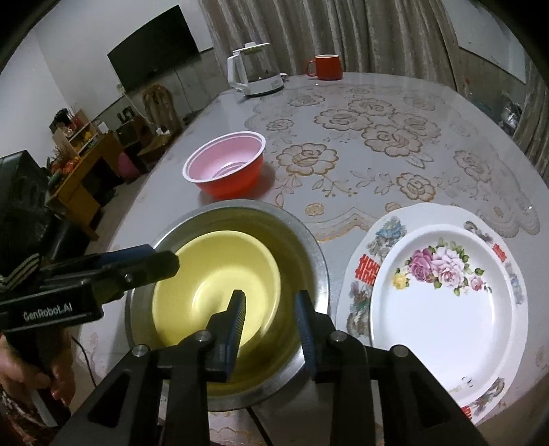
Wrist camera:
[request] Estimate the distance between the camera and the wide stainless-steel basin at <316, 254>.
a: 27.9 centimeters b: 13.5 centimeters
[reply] b
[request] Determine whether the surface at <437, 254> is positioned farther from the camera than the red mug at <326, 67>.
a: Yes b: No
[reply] b
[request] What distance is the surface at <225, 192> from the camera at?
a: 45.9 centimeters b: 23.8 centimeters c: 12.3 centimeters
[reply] b
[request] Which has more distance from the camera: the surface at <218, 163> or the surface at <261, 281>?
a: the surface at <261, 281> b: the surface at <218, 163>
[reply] b
